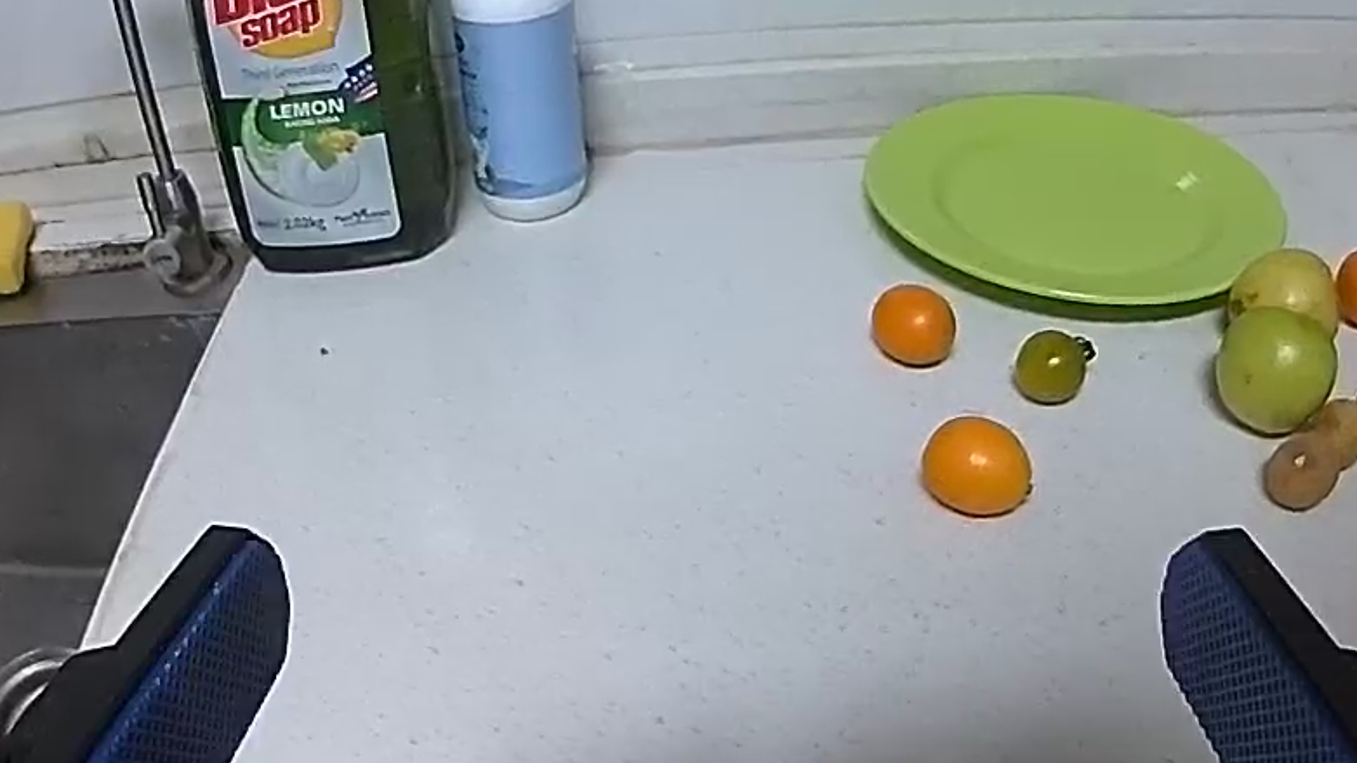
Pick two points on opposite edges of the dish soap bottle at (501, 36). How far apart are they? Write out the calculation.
Actual size ~ 5.8 cm
Edges: (455, 40), (574, 30)
Size in pixels = sqrt((574 - 455)**2 + (40 - 30)**2) = 119 px
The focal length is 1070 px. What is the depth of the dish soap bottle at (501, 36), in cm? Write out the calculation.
Distance = focal length * actual size / size in pixels = 1070 * 5.8 / 119 = 52.2 cm
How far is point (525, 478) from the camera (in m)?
0.381
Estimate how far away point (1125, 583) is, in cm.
32.4
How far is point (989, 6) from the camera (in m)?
0.614
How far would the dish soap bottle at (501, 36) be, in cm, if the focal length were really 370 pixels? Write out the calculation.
Distance = focal length * actual size / size in pixels = 370 * 5.8 / 119 = 18.0 cm
